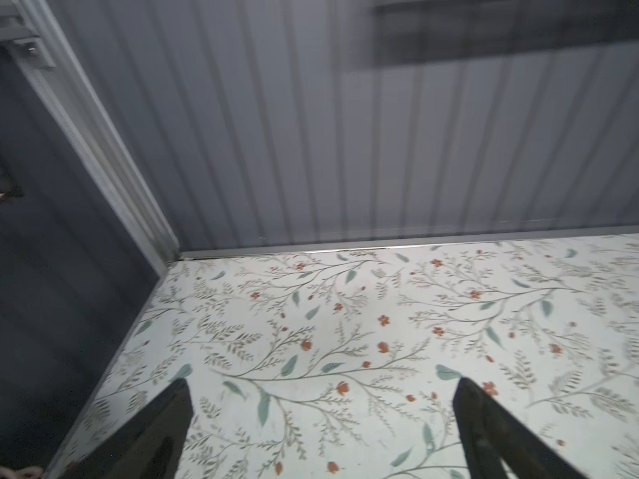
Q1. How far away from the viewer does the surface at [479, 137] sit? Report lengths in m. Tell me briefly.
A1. It's 0.415 meters away.

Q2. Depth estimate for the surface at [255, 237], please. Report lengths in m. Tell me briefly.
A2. It's about 0.562 meters away.

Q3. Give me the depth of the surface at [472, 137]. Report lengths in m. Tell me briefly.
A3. About 0.415 meters.

